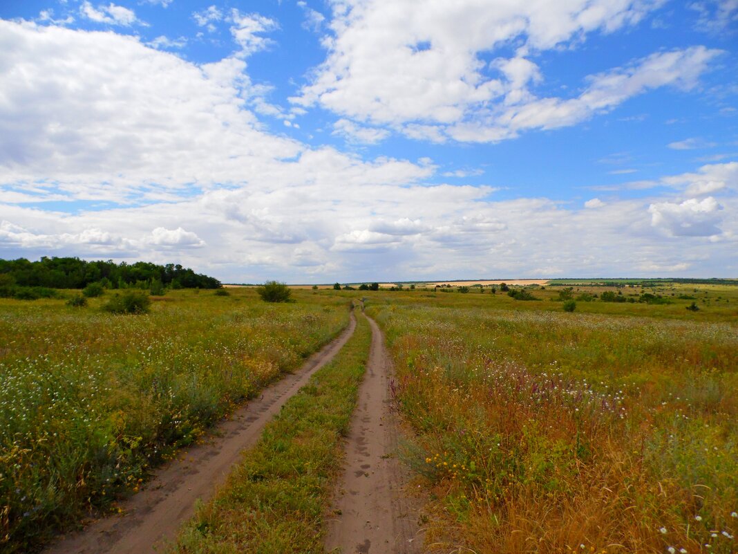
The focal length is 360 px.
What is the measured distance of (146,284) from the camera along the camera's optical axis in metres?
66.9

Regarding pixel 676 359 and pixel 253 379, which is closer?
pixel 253 379

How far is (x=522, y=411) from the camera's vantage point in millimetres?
5863

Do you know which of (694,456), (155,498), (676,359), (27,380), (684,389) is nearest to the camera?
(694,456)

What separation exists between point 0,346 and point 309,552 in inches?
497

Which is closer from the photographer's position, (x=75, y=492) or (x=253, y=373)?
(x=75, y=492)

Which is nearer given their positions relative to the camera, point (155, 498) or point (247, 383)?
point (155, 498)

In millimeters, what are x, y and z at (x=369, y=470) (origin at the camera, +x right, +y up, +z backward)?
(6, -3107, -5789)

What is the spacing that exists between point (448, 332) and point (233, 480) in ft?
47.5

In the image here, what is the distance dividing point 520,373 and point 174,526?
698 centimetres

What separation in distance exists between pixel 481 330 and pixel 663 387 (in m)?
11.6

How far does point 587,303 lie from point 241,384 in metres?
73.5

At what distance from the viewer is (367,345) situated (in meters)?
19.0

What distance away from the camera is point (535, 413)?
575 centimetres

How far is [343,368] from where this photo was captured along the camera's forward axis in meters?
12.8

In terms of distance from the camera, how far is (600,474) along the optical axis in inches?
162

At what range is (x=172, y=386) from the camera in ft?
23.9

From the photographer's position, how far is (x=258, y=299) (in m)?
61.2

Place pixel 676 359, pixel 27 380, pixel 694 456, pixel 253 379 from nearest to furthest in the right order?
pixel 694 456, pixel 27 380, pixel 253 379, pixel 676 359

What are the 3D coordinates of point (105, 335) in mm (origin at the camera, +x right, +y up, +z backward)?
(-9494, -2115, -12984)

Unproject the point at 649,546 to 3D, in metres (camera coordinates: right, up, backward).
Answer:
(2.41, -2.31, -3.09)

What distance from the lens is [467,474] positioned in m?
4.73

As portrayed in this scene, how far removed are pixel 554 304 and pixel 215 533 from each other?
72980mm
